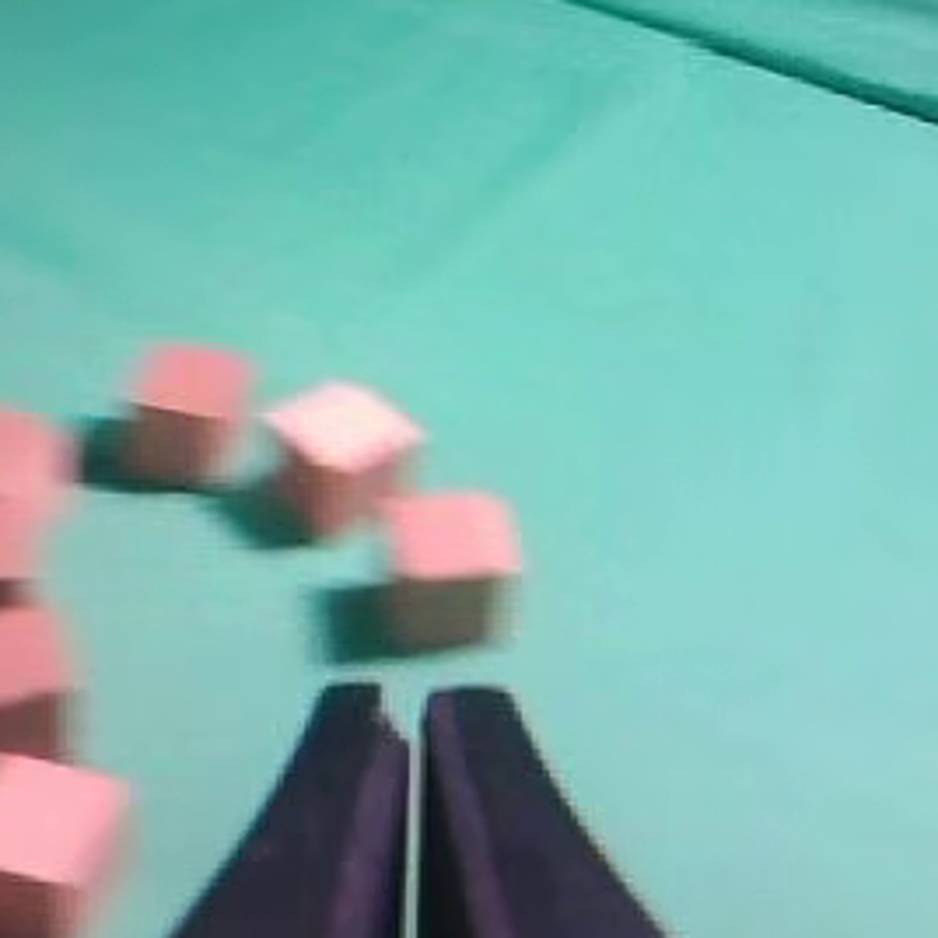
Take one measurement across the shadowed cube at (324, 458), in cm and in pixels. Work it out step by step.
Physical size: about 4.1 cm
Opposite edges: (281, 497), (389, 402)
Size in the image = sqrt((389 - 281)^2 + (497 - 402)^2) = 144 px
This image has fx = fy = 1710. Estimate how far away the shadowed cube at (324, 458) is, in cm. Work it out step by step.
Depth = focal length * physical size / size in the image = 1710 * 4.1 / 144 = 48.7 cm
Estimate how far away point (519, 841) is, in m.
0.09
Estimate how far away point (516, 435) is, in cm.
52.1
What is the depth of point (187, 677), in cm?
43.6
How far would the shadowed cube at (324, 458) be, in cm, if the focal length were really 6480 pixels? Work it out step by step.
Depth = focal length * physical size / size in the image = 6480 * 4.1 / 144 = 184.5 cm
